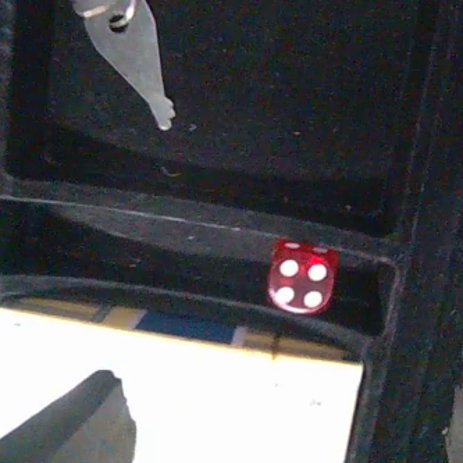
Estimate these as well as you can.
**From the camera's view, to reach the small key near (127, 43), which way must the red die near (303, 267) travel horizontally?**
left

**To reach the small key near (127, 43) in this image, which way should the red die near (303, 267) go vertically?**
up

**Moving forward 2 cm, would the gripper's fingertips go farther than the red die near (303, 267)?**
no

